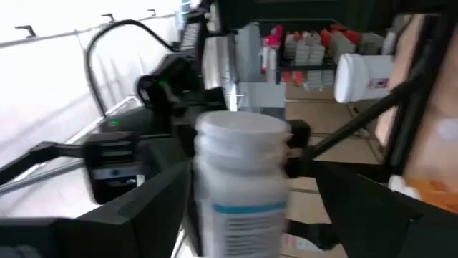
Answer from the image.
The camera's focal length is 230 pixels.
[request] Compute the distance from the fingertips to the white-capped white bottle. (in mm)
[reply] 10
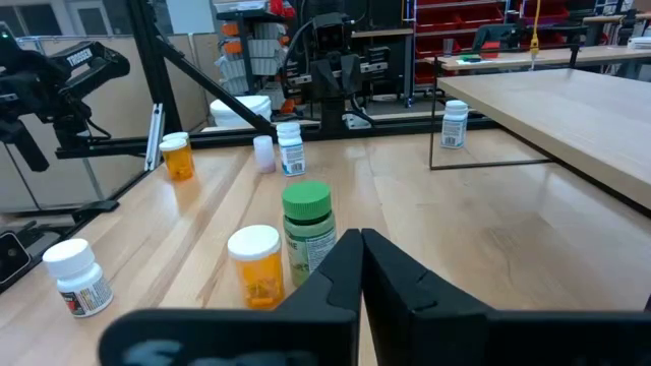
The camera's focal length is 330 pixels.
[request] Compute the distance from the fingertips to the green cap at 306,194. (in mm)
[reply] 170
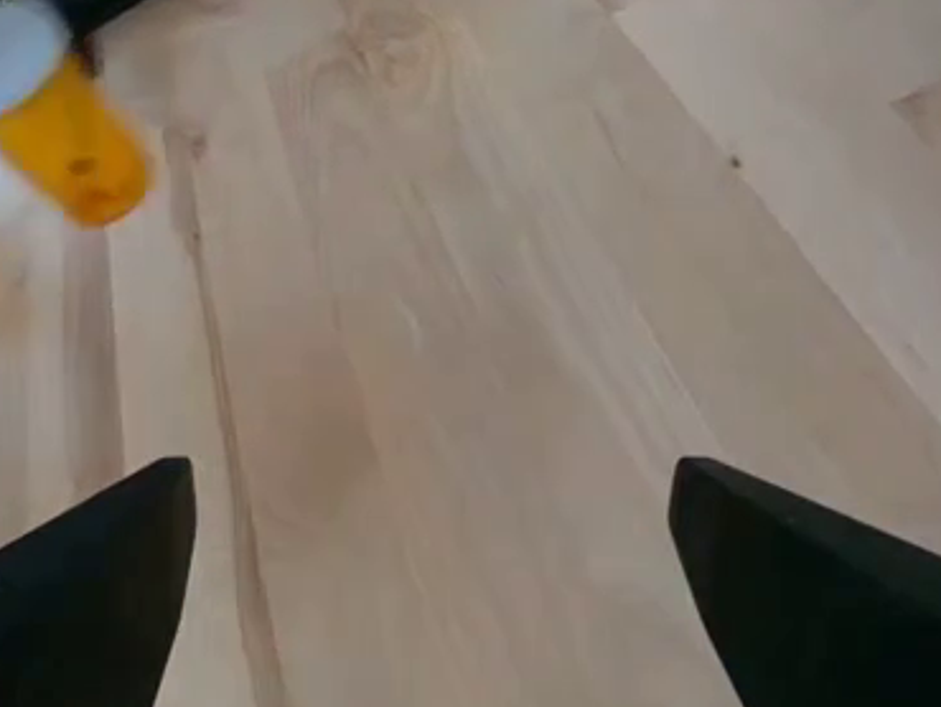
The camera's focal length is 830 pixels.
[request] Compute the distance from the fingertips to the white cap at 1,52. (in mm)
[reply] 217
